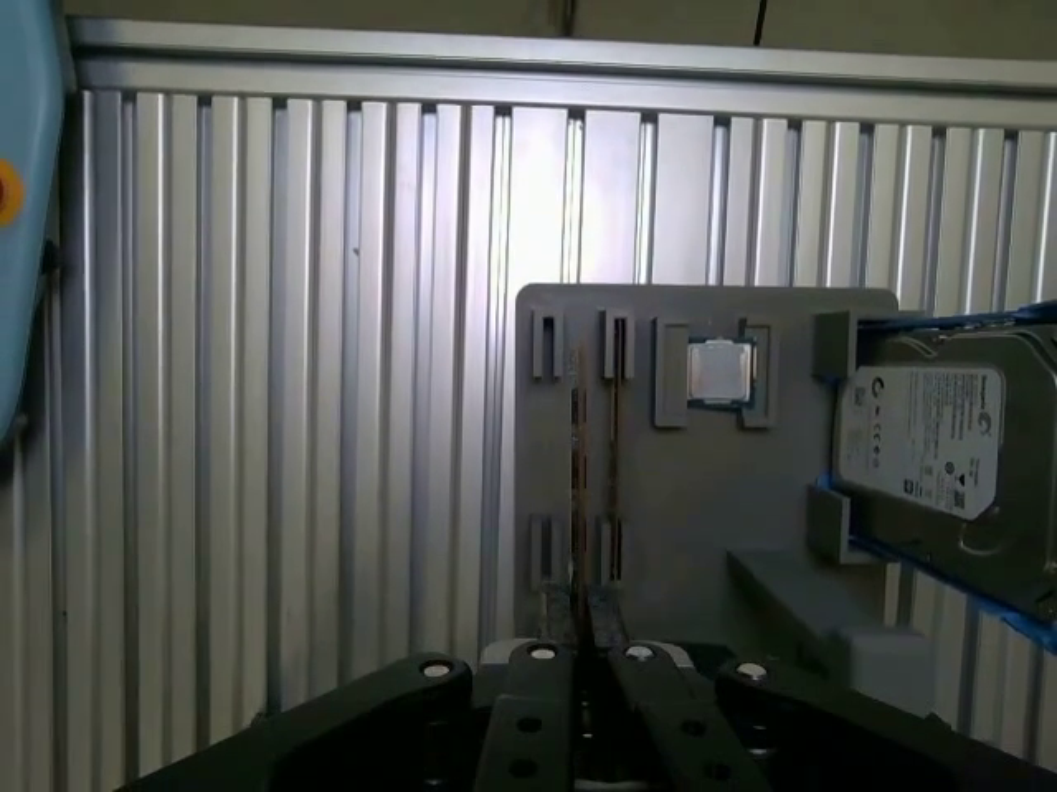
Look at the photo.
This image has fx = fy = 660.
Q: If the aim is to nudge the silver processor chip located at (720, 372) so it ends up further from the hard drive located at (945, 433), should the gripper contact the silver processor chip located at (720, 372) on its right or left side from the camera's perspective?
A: right
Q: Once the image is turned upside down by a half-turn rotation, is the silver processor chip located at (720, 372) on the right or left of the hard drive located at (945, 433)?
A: right
